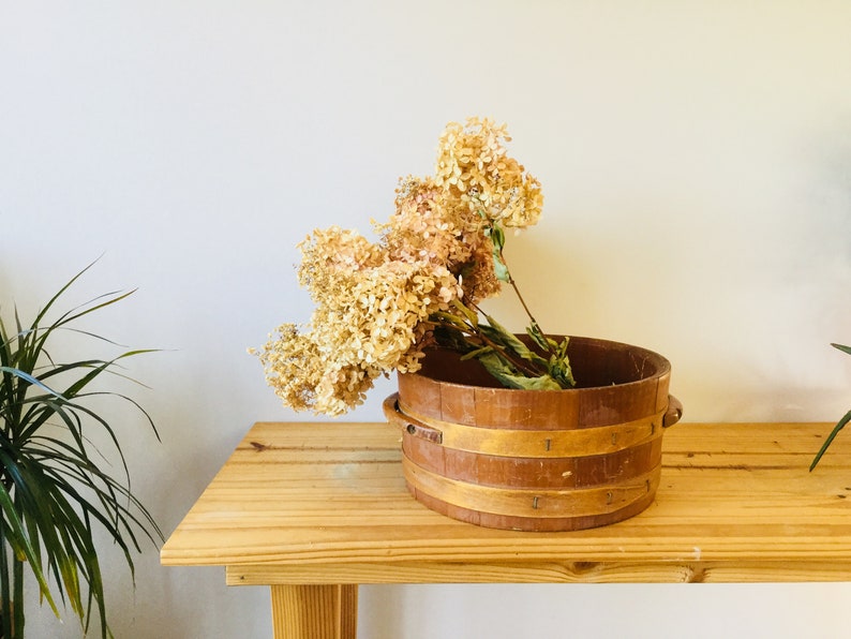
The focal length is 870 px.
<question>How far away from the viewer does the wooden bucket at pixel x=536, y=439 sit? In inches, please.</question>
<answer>Around 37.4 inches.</answer>
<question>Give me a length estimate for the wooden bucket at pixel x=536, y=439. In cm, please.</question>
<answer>About 30.9 centimeters, I think.</answer>
